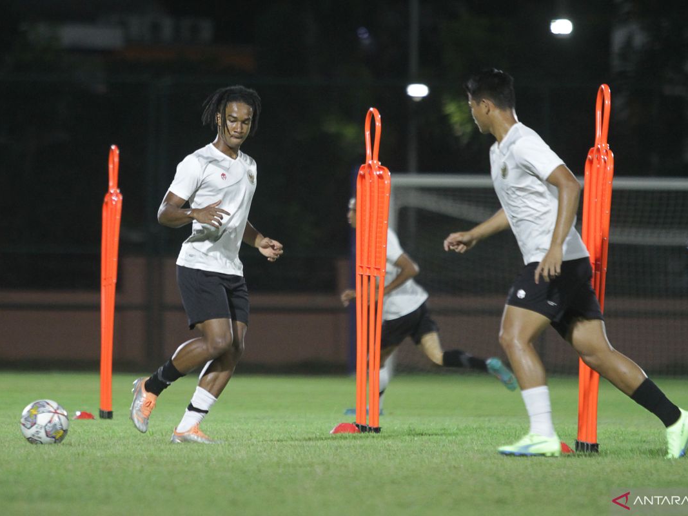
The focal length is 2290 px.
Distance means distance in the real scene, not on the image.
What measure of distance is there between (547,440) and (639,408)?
10498 mm

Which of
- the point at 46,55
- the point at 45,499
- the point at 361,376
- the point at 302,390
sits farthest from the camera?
the point at 46,55

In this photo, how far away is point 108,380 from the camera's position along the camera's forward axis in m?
17.1

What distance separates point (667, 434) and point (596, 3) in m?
53.0

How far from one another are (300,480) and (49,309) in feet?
79.5

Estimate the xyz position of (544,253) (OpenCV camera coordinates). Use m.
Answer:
(1.03, -0.02, 11.77)

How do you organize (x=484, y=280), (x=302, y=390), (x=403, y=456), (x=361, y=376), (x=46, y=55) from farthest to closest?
(x=46, y=55)
(x=484, y=280)
(x=302, y=390)
(x=361, y=376)
(x=403, y=456)

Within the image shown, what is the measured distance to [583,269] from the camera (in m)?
11.8

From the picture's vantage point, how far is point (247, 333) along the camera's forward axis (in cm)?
3449

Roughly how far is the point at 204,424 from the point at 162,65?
5781 centimetres

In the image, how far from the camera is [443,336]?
32.6 meters

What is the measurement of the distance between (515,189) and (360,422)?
10.1 ft

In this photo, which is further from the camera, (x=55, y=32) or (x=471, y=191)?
(x=55, y=32)

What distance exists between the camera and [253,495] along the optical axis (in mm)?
9373

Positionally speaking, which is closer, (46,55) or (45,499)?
(45,499)

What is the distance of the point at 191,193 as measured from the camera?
13160 mm

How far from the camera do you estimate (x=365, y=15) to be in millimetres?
75004

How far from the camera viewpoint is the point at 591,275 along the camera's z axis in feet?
39.3

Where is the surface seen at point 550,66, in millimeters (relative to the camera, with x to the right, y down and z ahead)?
(5356, -4964, 59305)

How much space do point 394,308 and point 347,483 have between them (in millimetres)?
9542

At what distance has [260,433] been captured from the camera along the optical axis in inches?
580

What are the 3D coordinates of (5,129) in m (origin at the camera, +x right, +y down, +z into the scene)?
(-5.60, -2.13, 37.88)

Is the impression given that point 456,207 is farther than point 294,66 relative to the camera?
No
